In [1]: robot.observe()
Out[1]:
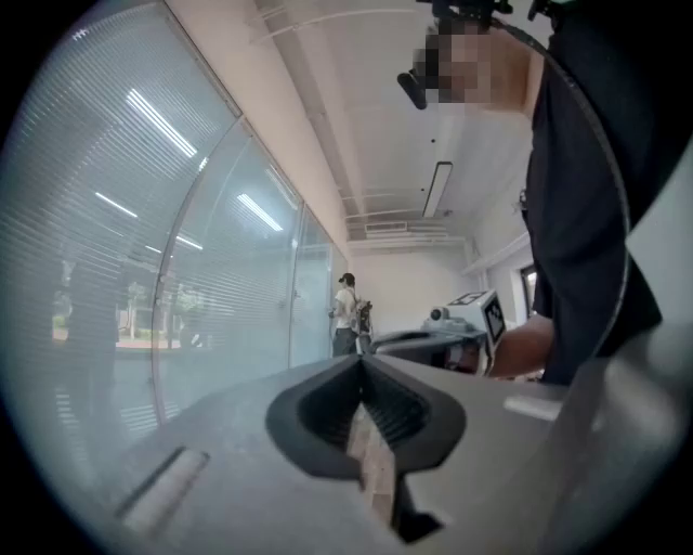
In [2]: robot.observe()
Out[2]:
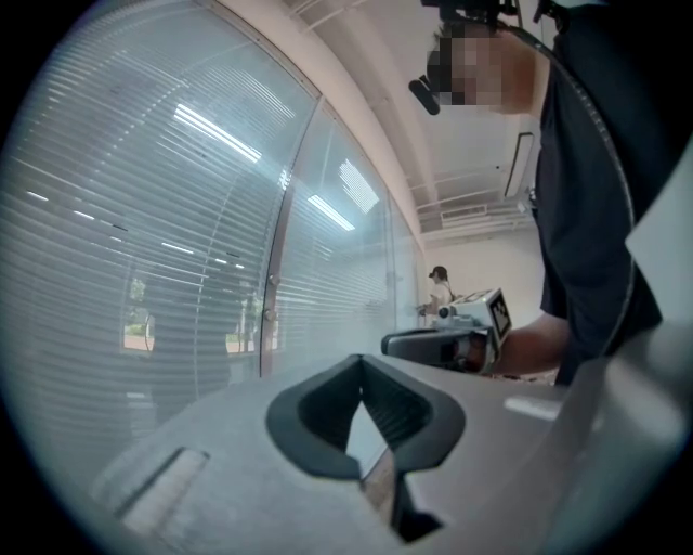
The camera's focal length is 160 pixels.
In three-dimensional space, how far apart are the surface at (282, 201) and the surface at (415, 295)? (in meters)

~2.0 m

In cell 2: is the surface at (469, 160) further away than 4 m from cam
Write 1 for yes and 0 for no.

0

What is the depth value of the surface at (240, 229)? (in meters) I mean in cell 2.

~0.4 m

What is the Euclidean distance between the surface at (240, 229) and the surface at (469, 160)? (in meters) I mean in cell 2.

~3.3 m

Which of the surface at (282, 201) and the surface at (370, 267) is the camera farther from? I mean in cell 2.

the surface at (370, 267)

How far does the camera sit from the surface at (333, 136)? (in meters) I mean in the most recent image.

~0.8 m

